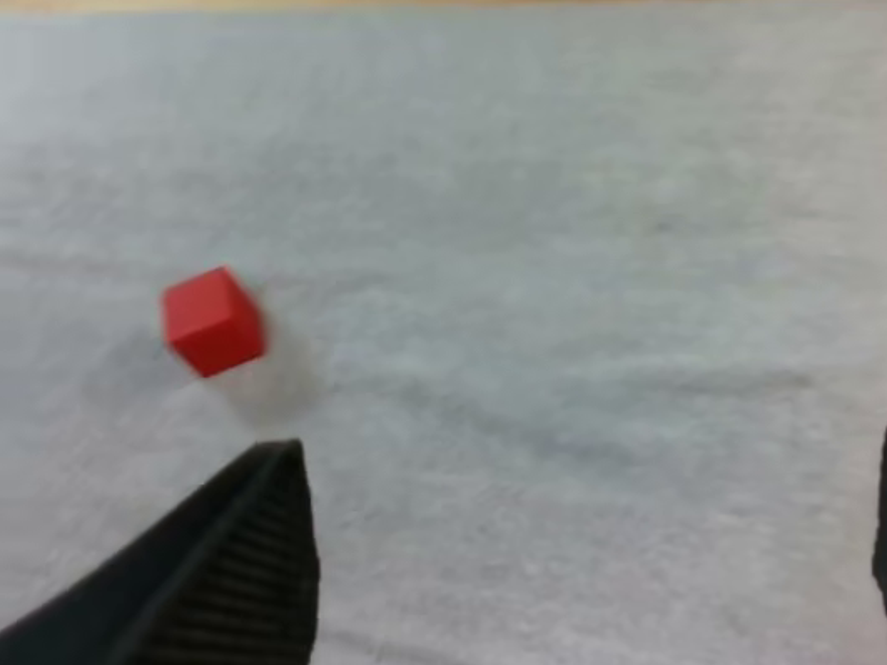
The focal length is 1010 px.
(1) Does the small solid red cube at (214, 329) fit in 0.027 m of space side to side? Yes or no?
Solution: No
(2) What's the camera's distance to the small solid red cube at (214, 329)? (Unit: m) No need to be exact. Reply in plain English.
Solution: In camera coordinates, the small solid red cube at (214, 329) has a depth of 0.55 m.
